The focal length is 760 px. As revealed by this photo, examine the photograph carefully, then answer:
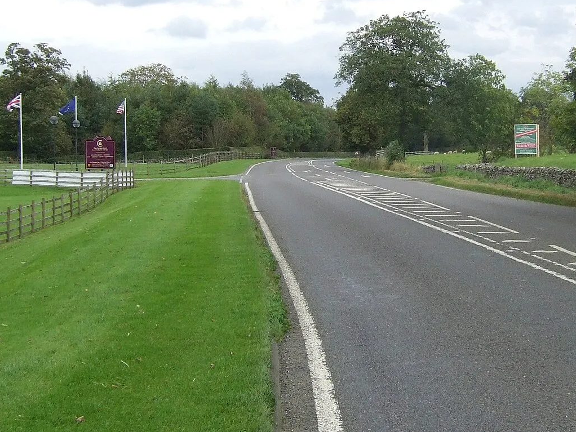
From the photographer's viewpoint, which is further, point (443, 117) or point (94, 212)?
point (443, 117)

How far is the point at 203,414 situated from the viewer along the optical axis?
18.3 feet

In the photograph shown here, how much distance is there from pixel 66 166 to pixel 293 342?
229ft

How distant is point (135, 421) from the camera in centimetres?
552

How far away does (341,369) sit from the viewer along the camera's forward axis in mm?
6877

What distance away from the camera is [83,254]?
14.4 meters

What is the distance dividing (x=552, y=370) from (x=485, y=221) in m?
12.4

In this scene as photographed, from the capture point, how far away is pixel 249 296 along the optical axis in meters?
9.60

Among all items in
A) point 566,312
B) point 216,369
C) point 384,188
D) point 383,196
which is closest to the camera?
point 216,369

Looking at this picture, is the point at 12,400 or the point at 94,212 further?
the point at 94,212

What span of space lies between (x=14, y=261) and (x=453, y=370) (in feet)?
40.3

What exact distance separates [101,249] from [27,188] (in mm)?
38509

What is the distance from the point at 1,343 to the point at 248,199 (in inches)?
786

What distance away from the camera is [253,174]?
180ft

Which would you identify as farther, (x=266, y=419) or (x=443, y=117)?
(x=443, y=117)

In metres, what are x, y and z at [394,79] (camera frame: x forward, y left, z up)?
(68.79, -9.84, 12.61)

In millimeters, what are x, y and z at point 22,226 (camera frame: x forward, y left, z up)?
(25984, 8847, -308)

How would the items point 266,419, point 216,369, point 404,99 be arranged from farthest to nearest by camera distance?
point 404,99
point 216,369
point 266,419

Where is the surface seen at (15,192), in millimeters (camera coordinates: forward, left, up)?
(48037, 16833, 1516)

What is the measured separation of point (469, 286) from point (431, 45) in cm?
6242

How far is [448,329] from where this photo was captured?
801cm

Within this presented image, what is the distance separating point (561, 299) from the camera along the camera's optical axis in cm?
908

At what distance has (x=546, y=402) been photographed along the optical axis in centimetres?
569
